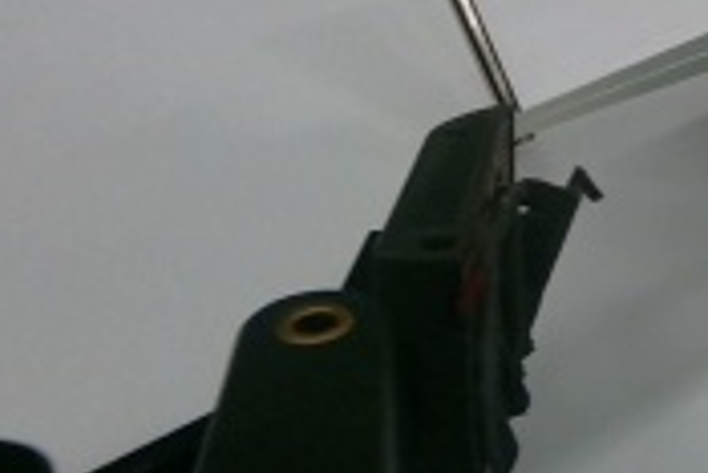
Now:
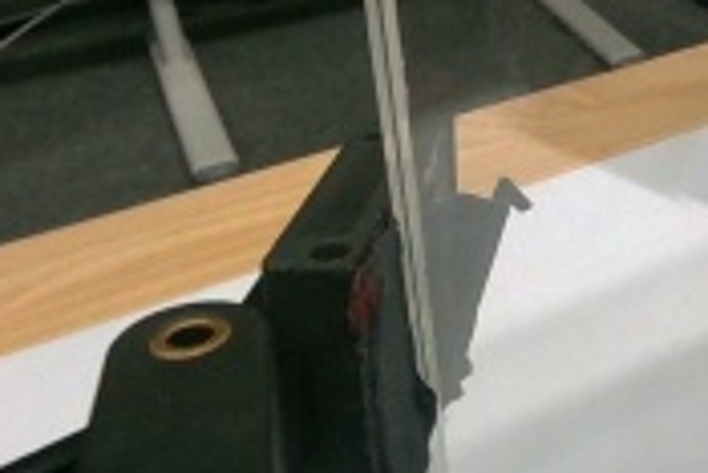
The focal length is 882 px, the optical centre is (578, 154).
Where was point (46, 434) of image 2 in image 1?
out of view
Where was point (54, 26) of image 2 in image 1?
out of view
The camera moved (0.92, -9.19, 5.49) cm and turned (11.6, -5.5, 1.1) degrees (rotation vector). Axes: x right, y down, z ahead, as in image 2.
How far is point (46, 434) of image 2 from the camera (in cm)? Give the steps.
Same point in image 1: out of view, so can't triangulate
Depth by eye ≈ 24.8 cm
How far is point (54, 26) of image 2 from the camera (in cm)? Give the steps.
Same point in image 1: out of view, so can't triangulate
Depth by eye ≈ 174.9 cm
